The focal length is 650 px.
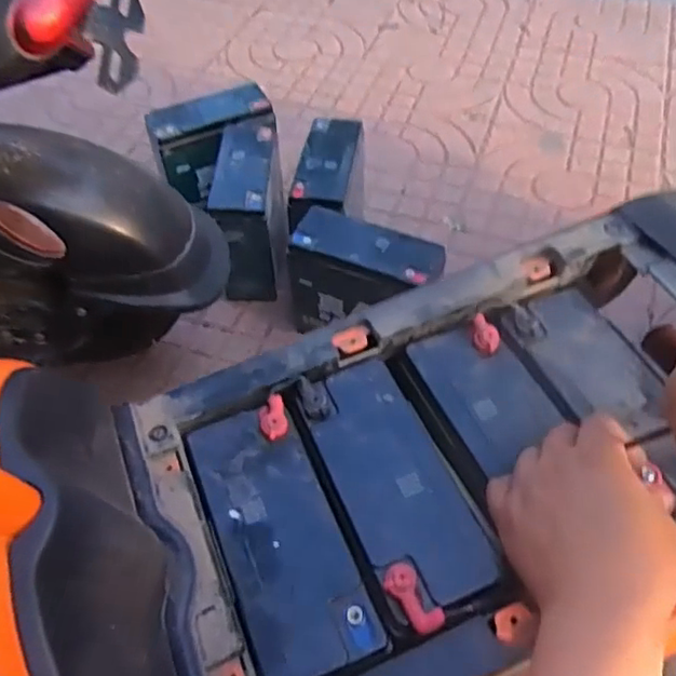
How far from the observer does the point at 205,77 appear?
4.047 feet

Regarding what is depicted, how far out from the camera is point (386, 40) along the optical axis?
1.315 metres

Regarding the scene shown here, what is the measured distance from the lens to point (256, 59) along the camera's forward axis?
4.192ft

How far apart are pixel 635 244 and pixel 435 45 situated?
0.950 metres

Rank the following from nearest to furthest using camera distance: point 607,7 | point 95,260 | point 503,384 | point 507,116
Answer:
point 503,384 → point 95,260 → point 507,116 → point 607,7

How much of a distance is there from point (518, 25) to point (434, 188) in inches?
21.29

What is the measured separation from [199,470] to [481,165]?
2.684 ft

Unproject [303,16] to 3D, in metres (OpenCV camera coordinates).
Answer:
(-0.072, -0.680, 1.376)

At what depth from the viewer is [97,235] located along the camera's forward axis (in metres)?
0.598

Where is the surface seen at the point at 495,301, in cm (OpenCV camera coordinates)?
(11.8, -2.7, 48.9)

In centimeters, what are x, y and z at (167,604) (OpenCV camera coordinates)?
(-9.2, 14.5, 35.3)

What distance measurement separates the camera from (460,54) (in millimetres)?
1278

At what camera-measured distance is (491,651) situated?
342mm

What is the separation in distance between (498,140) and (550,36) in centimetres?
36.0

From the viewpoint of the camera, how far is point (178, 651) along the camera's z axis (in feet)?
1.121

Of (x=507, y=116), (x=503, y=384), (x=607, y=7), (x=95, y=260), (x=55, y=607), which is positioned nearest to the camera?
(x=55, y=607)

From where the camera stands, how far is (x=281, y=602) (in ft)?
1.217

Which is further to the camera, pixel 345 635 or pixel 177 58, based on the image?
pixel 177 58

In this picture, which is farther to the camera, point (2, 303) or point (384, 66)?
point (384, 66)

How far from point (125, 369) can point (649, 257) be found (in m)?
0.633

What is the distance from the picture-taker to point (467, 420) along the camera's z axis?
1.434 feet

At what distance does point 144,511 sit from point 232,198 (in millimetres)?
488
